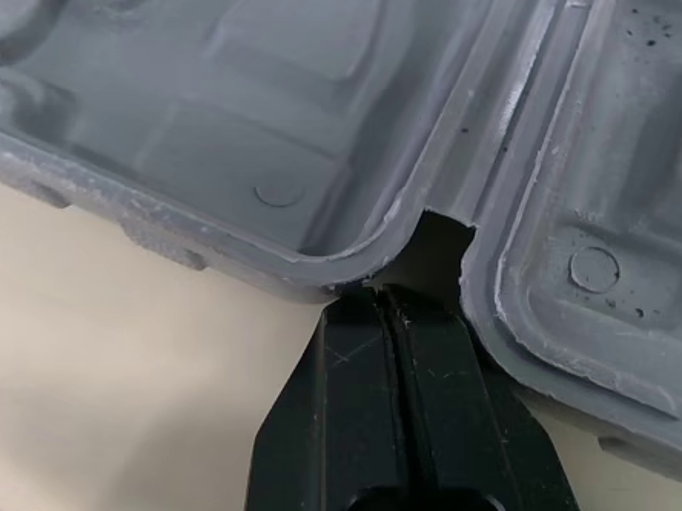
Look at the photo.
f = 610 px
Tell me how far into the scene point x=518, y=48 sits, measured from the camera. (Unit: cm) 9.6
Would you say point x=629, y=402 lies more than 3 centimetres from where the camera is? yes
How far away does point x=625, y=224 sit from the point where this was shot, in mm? 98
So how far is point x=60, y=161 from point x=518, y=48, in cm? 7.1
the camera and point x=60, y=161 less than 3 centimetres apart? no
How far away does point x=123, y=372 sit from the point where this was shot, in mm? 97
